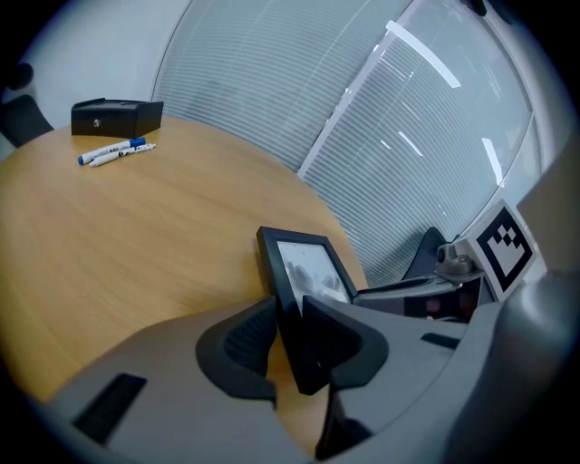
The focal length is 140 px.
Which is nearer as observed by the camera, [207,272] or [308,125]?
[207,272]

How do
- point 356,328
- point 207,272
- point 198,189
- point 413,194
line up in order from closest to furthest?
point 356,328 < point 207,272 < point 198,189 < point 413,194

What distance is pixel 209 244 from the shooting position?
0.139 meters

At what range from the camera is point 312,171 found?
64.3 cm

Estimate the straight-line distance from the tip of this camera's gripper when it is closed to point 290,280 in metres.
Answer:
0.016

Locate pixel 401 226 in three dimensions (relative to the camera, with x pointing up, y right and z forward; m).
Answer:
(0.026, 0.672, 0.705)

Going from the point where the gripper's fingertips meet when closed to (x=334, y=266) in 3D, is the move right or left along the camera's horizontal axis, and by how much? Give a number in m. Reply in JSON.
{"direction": "right", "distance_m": 0.043}

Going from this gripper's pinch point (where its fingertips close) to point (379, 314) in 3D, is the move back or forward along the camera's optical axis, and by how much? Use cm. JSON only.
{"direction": "back", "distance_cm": 5.3}

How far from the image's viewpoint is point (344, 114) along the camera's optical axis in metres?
0.474

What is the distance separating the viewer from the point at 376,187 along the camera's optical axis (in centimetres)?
62.4

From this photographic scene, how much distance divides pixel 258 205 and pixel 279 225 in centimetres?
5.4

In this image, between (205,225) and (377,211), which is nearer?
(205,225)

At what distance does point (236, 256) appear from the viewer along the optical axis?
146 mm

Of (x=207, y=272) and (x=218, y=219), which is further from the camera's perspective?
(x=218, y=219)

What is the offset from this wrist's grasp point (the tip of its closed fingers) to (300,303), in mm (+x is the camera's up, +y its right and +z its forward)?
(-10, 0, 0)

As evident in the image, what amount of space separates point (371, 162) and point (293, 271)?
0.689 metres

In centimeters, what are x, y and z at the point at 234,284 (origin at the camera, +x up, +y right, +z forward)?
(-5.2, -5.5, 12.3)

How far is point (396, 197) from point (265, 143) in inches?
28.99

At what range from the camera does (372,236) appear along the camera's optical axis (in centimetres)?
77.7

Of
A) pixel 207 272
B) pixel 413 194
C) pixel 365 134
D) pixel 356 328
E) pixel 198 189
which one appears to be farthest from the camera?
pixel 413 194

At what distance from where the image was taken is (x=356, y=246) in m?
0.828

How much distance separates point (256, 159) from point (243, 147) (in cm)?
9.7

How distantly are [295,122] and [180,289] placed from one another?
703mm

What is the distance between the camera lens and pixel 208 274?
11.7 cm

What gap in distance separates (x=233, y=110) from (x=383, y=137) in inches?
28.84

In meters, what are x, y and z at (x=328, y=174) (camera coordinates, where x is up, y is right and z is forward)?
(0.278, 0.186, 0.638)

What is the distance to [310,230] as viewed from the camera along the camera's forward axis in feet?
0.872
